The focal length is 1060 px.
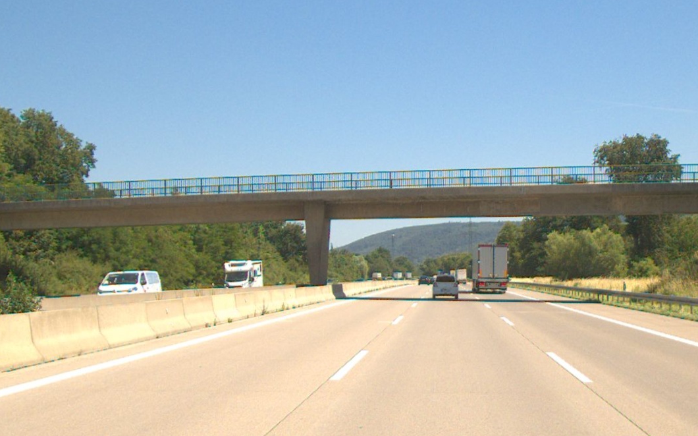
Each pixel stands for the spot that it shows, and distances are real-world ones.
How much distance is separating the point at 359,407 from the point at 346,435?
213 centimetres

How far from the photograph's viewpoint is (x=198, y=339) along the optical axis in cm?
2482

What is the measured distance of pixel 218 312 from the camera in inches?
1296

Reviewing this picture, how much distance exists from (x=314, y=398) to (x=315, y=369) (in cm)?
389

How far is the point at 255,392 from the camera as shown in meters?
14.0

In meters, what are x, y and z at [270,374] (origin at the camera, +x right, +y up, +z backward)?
(-1.19, -2.29, -16.42)

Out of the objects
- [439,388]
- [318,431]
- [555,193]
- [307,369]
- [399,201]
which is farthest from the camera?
[399,201]

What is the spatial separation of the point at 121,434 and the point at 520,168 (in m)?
53.7

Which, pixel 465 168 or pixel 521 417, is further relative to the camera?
pixel 465 168

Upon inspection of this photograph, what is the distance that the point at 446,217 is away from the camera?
216 feet

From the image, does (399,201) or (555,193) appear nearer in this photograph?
(555,193)

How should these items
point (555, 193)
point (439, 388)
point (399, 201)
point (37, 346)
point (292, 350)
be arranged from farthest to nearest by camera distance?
point (399, 201) → point (555, 193) → point (292, 350) → point (37, 346) → point (439, 388)

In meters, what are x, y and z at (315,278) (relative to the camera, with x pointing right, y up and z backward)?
(-2.09, -3.62, -66.89)

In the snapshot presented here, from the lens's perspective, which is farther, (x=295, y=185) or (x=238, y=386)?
(x=295, y=185)

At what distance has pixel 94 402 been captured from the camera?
1311 cm

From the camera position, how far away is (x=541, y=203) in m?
63.7

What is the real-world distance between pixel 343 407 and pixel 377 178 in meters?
53.1

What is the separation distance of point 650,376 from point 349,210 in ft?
171

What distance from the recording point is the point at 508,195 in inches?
2509

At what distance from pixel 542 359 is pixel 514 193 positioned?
43.6 meters

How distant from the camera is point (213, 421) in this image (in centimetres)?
1123

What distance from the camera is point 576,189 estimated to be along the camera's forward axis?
6118 cm

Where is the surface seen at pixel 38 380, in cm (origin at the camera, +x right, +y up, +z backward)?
(-442, -222, -1576)
